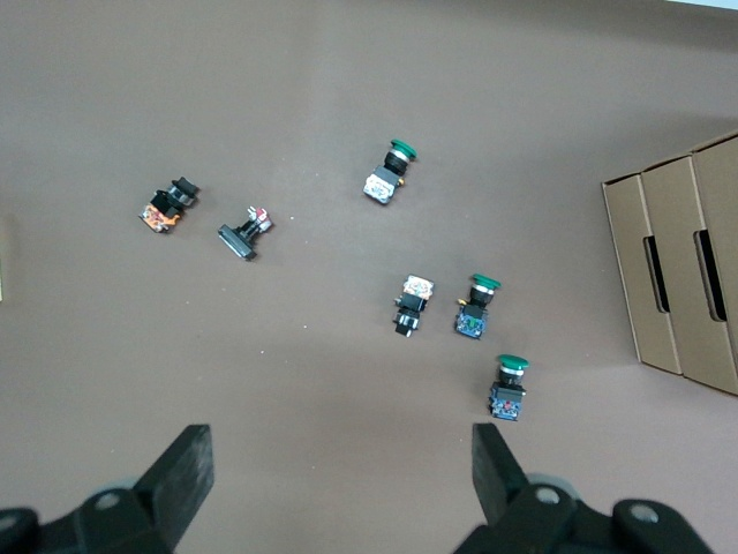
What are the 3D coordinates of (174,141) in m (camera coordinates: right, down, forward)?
(-0.264, -0.184, 0.594)

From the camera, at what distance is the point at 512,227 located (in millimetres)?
575

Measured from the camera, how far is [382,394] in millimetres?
589

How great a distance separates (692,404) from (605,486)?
153 millimetres

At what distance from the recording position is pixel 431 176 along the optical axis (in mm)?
579

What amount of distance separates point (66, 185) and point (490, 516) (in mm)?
683

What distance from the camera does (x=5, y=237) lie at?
60.8cm

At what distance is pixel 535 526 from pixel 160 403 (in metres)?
0.613

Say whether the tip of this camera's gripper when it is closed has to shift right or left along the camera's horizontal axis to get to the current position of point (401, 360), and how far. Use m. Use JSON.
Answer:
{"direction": "right", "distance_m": 0.050}

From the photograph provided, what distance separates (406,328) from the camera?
1.858 feet

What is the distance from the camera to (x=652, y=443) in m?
0.572

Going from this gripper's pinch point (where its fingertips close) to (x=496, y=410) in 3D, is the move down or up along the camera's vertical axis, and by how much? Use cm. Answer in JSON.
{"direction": "down", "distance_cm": 10.5}

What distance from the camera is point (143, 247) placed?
0.599m

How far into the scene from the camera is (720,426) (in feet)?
1.863

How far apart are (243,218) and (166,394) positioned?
260 mm

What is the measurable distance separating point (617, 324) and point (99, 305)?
2.260 feet

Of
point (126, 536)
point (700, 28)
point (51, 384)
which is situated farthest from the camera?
point (51, 384)

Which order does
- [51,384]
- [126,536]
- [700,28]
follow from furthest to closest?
[51,384] > [700,28] > [126,536]

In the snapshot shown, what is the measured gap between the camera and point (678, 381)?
0.569m

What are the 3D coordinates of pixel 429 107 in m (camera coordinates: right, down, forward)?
(0.075, -0.221, 0.577)

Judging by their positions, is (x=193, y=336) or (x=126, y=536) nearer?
(x=126, y=536)

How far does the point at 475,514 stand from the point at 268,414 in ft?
1.001

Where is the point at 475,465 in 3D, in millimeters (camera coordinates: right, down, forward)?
(34, 61, 146)

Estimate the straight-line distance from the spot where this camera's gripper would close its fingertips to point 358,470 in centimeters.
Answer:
47.1

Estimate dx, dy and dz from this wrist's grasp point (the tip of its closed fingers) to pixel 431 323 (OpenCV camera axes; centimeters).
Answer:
(8.9, -0.1, 42.0)
